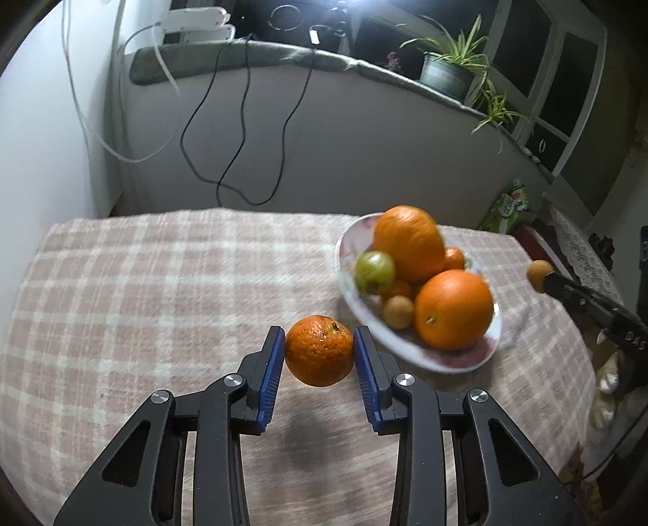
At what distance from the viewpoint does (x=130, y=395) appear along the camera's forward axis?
113 mm

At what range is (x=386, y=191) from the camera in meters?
0.633

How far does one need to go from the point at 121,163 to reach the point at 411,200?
761mm

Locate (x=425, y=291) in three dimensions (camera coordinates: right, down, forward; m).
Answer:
(0.079, 0.016, 0.175)

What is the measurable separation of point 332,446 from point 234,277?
15.0cm

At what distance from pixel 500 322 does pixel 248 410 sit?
232 millimetres

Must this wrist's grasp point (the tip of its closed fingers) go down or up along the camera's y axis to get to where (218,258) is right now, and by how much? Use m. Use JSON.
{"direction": "up", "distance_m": 0.044}

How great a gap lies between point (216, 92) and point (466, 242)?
1.627 ft

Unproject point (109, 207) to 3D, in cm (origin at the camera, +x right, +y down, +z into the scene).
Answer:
(-43.9, -13.0, 37.3)

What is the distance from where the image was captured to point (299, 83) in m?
0.369

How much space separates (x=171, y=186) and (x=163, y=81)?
23.2 centimetres

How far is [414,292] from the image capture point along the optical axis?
0.650 feet

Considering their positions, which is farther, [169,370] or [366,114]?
[366,114]

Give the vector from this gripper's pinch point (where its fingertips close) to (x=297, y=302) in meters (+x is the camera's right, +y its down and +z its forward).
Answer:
(-0.018, -0.008, 0.069)

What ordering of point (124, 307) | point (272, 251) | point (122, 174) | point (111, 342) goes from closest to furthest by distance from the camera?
point (111, 342) < point (124, 307) < point (272, 251) < point (122, 174)

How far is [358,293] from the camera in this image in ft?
0.625

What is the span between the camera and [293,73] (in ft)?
1.142

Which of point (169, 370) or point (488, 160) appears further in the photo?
point (488, 160)

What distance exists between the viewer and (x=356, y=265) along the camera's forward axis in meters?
0.192

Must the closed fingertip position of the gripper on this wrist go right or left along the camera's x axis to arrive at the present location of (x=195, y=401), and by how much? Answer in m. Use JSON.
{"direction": "left", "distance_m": 0.042}

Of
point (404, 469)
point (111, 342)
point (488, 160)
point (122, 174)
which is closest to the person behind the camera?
point (404, 469)

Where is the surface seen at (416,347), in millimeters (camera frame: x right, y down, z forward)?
(72, 58, 170)

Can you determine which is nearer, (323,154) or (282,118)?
(282,118)

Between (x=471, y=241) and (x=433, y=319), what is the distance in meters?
0.264

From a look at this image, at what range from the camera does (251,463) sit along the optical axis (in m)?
0.111

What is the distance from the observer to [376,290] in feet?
0.598

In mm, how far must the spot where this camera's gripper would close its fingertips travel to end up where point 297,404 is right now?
57
